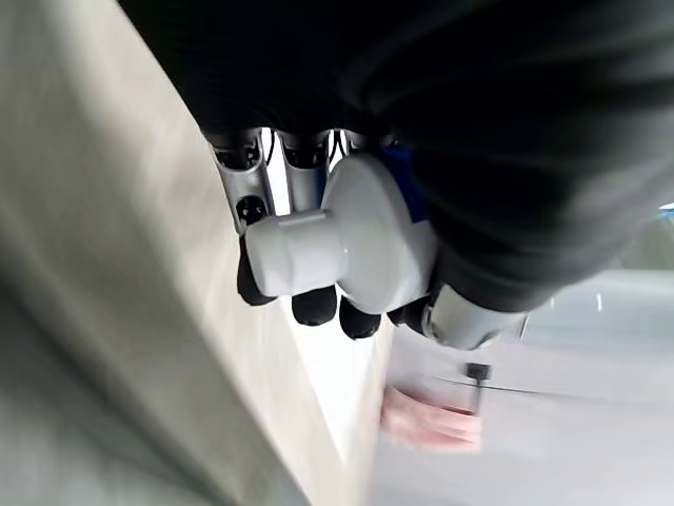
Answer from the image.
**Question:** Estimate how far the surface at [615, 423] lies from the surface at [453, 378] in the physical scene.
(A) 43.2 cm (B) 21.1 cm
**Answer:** A

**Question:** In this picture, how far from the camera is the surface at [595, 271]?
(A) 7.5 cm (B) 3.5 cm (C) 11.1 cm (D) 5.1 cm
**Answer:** A

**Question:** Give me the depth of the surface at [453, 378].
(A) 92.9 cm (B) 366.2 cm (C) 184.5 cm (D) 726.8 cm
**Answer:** A

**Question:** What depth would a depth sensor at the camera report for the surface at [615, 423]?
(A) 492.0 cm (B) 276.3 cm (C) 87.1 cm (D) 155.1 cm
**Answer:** C

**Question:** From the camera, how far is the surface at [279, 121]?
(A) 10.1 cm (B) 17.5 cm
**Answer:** A

